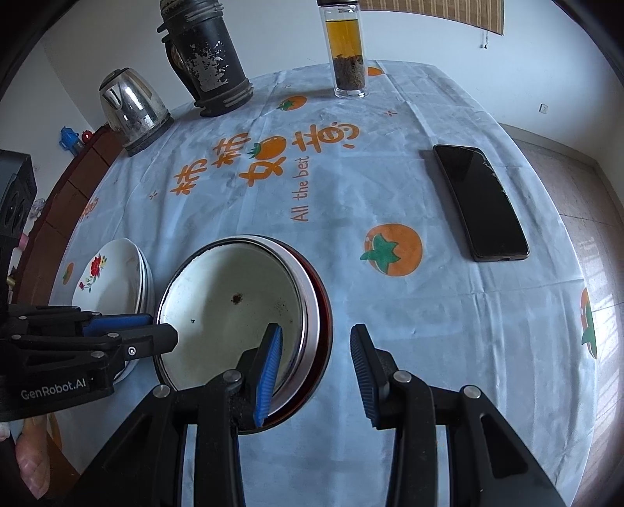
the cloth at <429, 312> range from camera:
0.170 metres
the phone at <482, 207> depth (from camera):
0.195 metres
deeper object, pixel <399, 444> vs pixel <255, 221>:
pixel <255, 221>
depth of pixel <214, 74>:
0.316 metres
